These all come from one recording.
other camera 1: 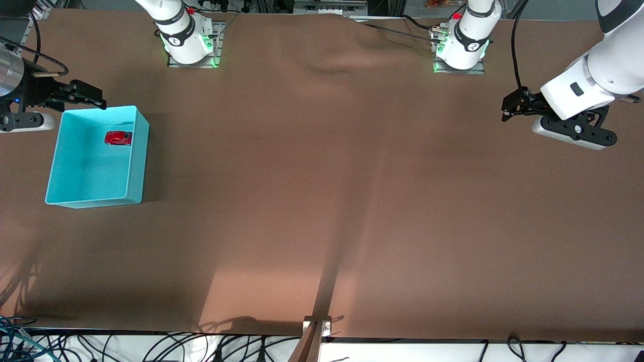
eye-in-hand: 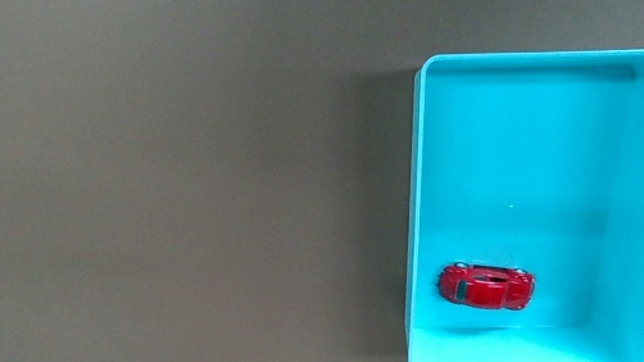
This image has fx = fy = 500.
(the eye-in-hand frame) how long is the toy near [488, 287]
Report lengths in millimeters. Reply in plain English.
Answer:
Estimated 103 millimeters.
